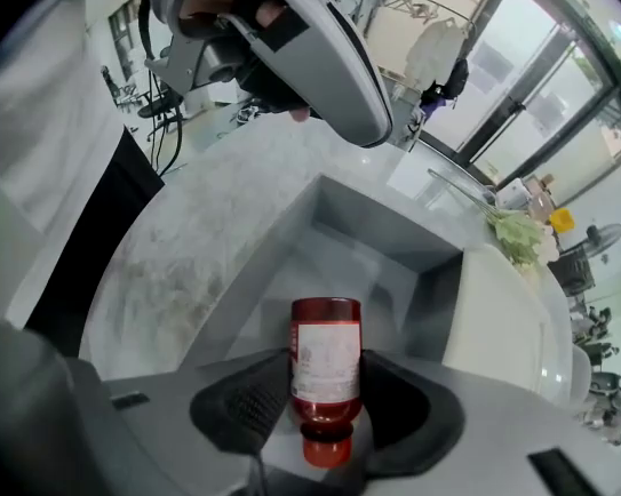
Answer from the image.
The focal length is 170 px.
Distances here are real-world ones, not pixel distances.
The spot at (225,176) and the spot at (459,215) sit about 33.3 centimeters from each other.
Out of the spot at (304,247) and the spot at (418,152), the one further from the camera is the spot at (418,152).
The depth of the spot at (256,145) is 21.8 centimeters.
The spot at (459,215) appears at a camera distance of 21.7 centimeters.
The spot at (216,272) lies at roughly 14.0 centimeters from the camera.
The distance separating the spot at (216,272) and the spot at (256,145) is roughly 17.8 centimeters.
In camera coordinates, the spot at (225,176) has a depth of 18.8 centimeters.
